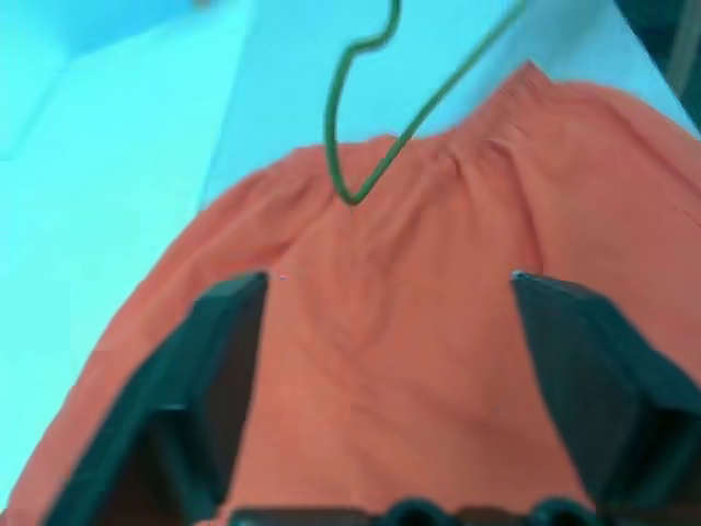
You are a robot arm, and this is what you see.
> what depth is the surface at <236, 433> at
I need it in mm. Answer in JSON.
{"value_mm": 78}
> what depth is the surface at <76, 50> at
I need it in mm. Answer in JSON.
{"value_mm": 836}
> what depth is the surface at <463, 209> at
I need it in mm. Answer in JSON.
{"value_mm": 277}
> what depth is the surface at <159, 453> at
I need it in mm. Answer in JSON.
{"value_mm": 63}
